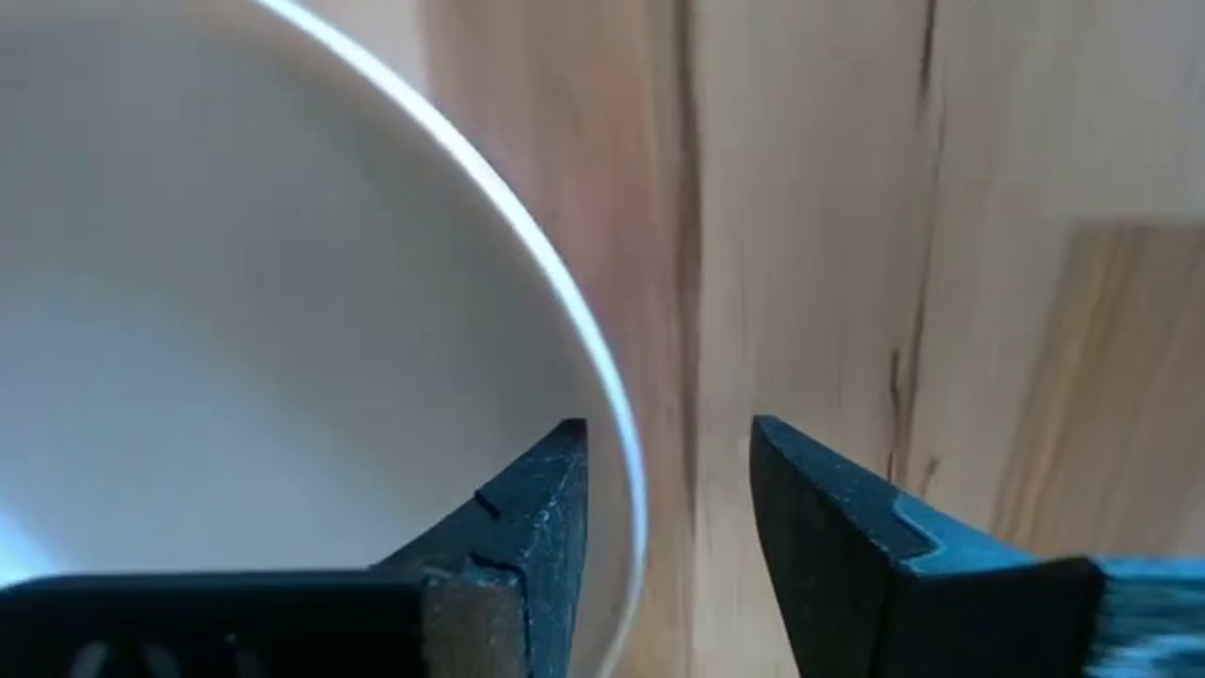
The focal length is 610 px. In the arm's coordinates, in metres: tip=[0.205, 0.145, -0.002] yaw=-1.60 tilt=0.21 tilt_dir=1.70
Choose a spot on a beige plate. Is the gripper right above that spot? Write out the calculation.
Beige plate: at (304, 339)
Going straight down, the gripper lands at: (680, 413)
Gap right in the image: about -0.076 m
Gap up in the image: about 0.012 m
Image right, in the arm's axes = (cos(yaw), sin(yaw)) = (cos(-1.60), sin(-1.60)) = (-0.029, -1.000)
Image up, in the arm's axes = (-sin(yaw), cos(yaw)) = (1.000, -0.029)
Move = gap right * image right + gap up * image up = -0.076 * (-0.029, -1.000) + 0.012 * (1.000, -0.029) = (0.014, 0.076) m
Target = tip + move = (0.205, 0.145) + (0.014, 0.076) = (0.219, 0.221) m
Distance to move = sqrt(0.014^2 + 0.076^2) = 0.077 m
Lined up (within 0.02 m)? 0.077 >= 0.02, so no
